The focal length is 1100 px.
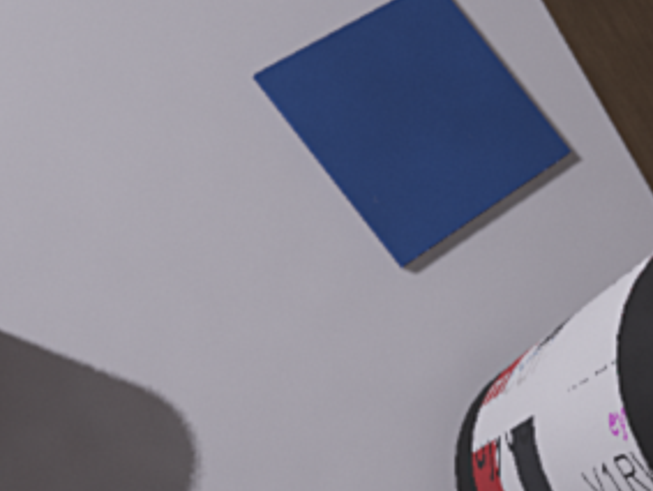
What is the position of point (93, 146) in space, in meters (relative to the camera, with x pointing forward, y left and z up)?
(0.290, 0.057, 0.024)

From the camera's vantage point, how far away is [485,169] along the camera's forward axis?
30.8cm

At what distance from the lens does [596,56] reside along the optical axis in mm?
1394

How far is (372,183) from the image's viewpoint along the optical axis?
0.982 feet

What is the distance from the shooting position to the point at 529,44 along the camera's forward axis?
0.330 m

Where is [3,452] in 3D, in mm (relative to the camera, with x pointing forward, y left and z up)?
(258, 72, -47)

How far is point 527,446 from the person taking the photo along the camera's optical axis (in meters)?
0.229

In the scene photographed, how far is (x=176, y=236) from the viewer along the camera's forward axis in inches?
11.23

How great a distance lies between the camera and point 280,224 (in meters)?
0.292

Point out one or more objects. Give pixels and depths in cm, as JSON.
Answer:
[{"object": "tile", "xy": [414, 118], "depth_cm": 31.0}]

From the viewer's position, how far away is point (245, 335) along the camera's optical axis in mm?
279
